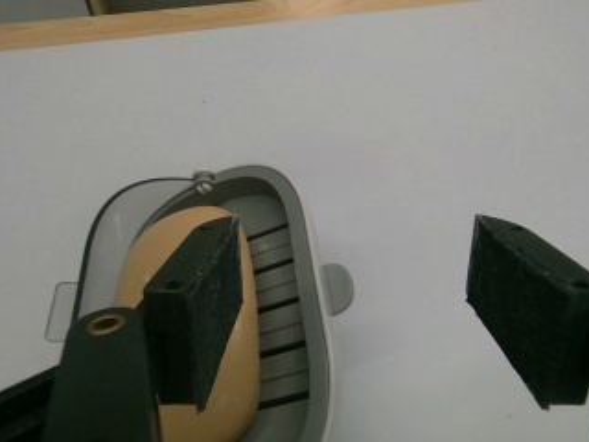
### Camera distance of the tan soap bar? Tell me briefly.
It's about 13.1 cm away.

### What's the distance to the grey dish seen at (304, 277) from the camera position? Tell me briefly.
15.0 cm or so.

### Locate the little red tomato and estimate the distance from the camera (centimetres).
I don't see the little red tomato anywhere in the frame.

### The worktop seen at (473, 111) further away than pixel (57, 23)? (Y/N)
N

